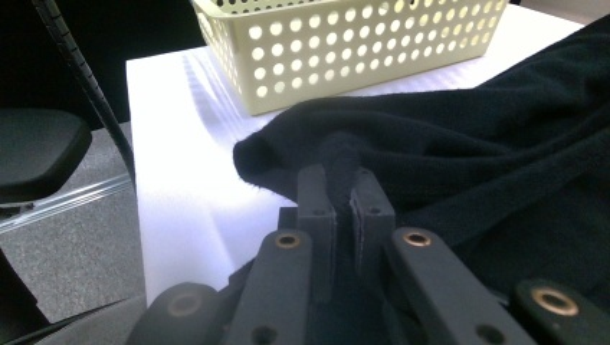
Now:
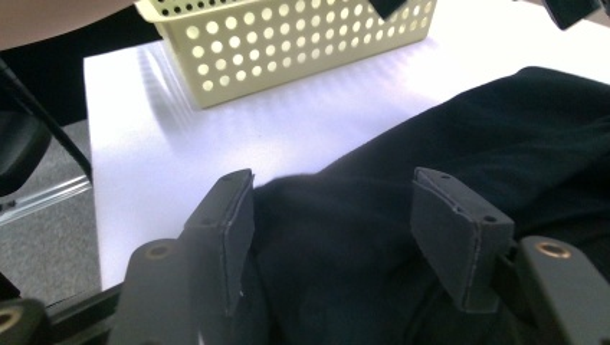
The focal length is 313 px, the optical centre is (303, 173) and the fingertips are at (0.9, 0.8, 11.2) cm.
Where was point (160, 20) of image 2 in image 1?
[224, 17]
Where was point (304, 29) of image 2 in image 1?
[367, 37]
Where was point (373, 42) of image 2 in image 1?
[433, 55]
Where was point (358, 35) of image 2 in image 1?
[419, 47]
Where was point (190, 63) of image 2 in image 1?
[248, 66]
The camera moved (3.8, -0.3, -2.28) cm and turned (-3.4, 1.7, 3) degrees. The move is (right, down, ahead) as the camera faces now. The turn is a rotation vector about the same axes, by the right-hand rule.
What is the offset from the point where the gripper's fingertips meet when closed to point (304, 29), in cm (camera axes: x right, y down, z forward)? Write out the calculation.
Match in image 1: (367, 37)
Lens distortion: small
With the camera's turn undone = (367, 37) rotated by (3.4, -1.7, -3) degrees = (351, 12)
Disparity in x = 351 − 304 = 47 px
Pixels from centre = 351 − 303 = 48 px
Depth = (focal length × move right − pixels from centre × move ahead) ÷ disparity = (313 × 3.8 − 48 × (-2.28)) ÷ 47 = (1189.4 − (-109.44)) ÷ 47 = 1298.84 ÷ 47 = 27.6 cm
Right of the camera = (x − centre x) × depth ÷ focal length = (304 − 303) × 27.6 ÷ 313 = 0.1 cm
Down from the camera = (y − centre y) × depth ÷ focal length = (29 − 173) × 27.6 ÷ 313 = -12.7 cm
From the fingertips = (right, down, depth) − fingertips = (0.1, -12.7, 27.6) − (0.9, 0.8, 11.2) = (-0.8, -13.5, 16.4) cm
Would closing now pinch that exact spot? no
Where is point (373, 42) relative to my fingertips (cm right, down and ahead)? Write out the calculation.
Match in image 1: (433, 55)
Lens distortion: small
With the camera's turn undone = (433, 55) rotated by (3.4, -1.7, -3) degrees = (418, 28)
Disparity in x = 418 − 373 = 45 px
Pixels from centre = 418 − 303 = 115 px
Depth = (focal length × move right − pixels from centre × move ahead) ÷ disparity = (313 × 3.8 − 115 × (-2.28)) ÷ 45 = (1189.4 − (-262.2)) ÷ 45 = 1451.6 ÷ 45 = 32.3 cm
Right of the camera = (x − centre x) × depth ÷ focal length = (373 − 303) × 32.3 ÷ 313 = 7.2 cm
Down from the camera = (y − centre y) × depth ÷ focal length = (42 − 173) × 32.3 ÷ 313 = -13.5 cm
From the fingertips = (right, down, depth) − fingertips = (7.2, -13.5, 32.3) − (0.9, 0.8, 11.2) = (6.3, -14.3, 21.1) cm
Would closing now pinch that exact spot? no
